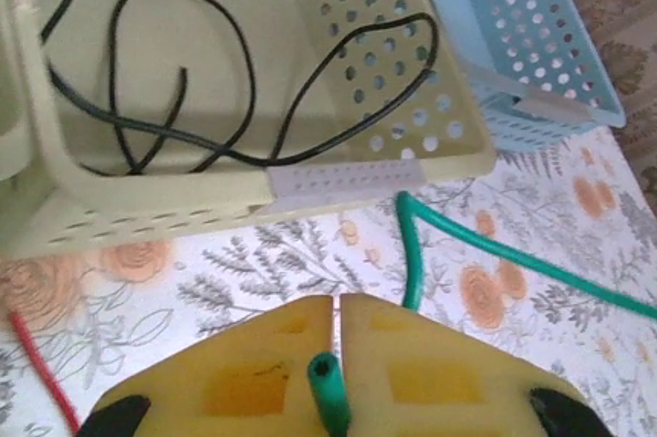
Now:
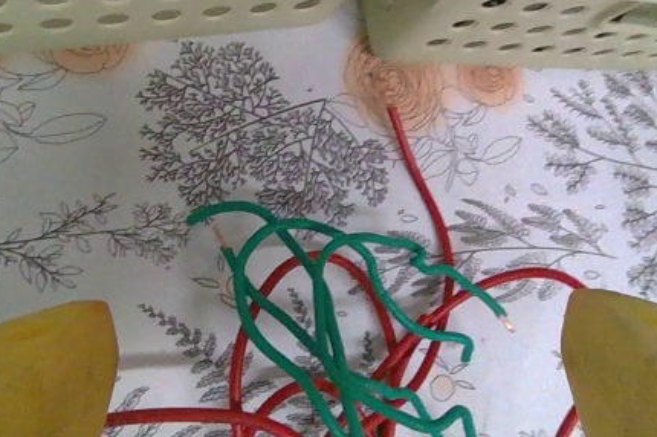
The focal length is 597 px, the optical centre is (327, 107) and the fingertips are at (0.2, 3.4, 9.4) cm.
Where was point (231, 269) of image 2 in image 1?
out of view
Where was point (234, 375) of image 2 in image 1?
out of view
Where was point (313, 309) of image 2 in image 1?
out of view
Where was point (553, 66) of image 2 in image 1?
[201, 232]
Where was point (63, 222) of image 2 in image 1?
out of view
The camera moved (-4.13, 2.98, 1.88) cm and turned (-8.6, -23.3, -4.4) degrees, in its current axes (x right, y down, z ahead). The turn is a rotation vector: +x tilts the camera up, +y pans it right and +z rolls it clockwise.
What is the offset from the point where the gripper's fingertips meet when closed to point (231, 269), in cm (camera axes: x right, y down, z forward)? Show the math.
Same point in image 1: out of view, so can't triangulate
Depth ~ 16.7 cm
Right of the camera = (x - centre x) * depth / focal length = (231 - 327) * 16.7 / 597 = -2.7 cm
Down from the camera = (y - centre y) * depth / focal length = (269 - 107) * 16.7 / 597 = 4.5 cm
From the fingertips = (right, down, depth) - fingertips = (-2.7, 4.5, 16.7) - (0.2, 3.4, 9.4) = (-2.9, 1.1, 7.3) cm
Between the fingers? no
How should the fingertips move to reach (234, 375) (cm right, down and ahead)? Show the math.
Same point in image 1: out of view, so can't triangulate
Depth ~ 16.2 cm
Right of the camera = (x - centre x) * depth / focal length = (234 - 327) * 16.2 / 597 = -2.5 cm
Down from the camera = (y - centre y) * depth / focal length = (375 - 107) * 16.2 / 597 = 7.3 cm
From the fingertips = (right, down, depth) - fingertips = (-2.5, 7.3, 16.2) - (0.2, 3.4, 9.4) = (-2.7, 3.9, 6.8) cm
Between the fingers? no
